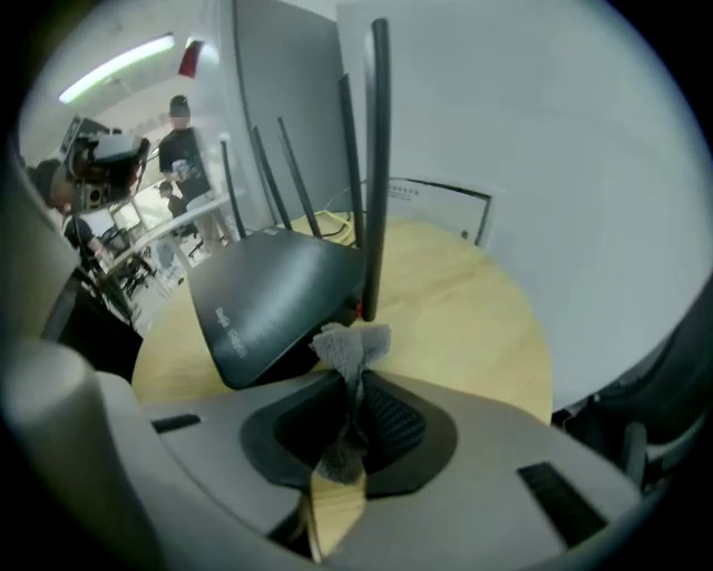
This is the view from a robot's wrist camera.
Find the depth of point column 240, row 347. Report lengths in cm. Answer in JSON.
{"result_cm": 10.4}
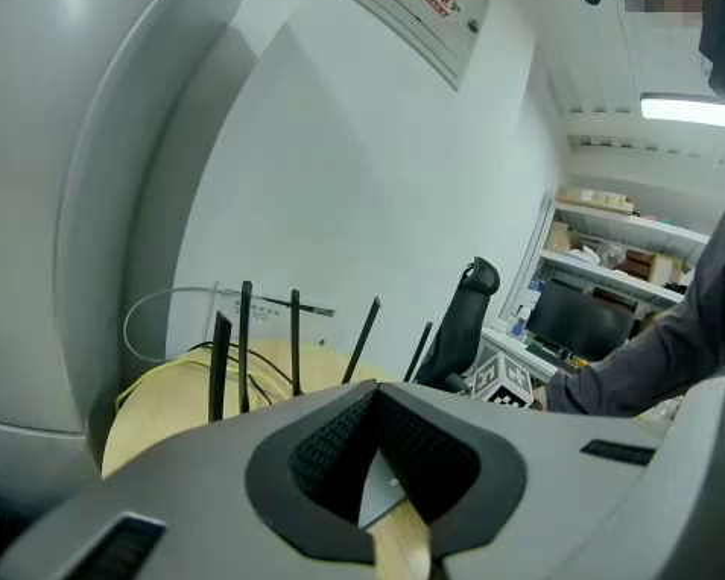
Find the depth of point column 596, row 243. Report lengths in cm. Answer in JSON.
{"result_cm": 149.8}
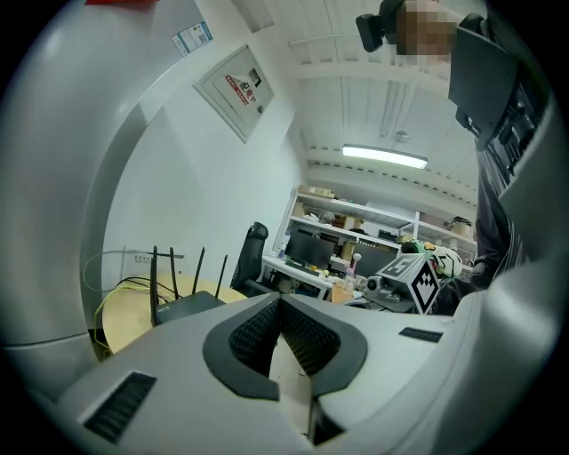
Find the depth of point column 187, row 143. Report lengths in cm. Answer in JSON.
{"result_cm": 49.6}
